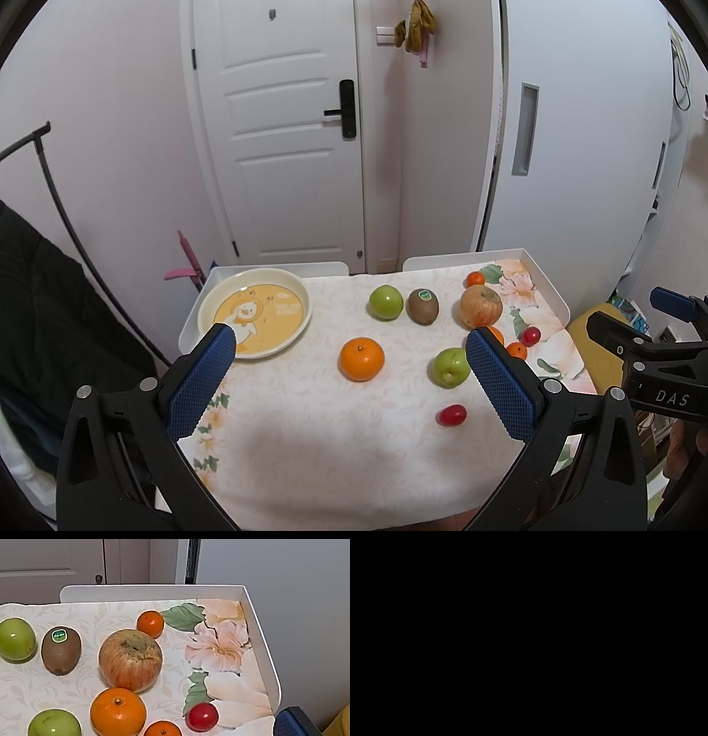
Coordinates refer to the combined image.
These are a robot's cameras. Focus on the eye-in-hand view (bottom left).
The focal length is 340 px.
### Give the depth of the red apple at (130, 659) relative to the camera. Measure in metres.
Depth: 0.350 metres.

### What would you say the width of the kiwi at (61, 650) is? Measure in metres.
I'd estimate 0.050 metres.

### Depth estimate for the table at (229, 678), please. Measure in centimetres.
Depth: 39.6 centimetres.

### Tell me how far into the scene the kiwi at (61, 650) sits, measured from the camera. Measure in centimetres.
Roughly 39.8 centimetres.

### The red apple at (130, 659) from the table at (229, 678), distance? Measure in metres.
Somewhere around 0.133 metres.

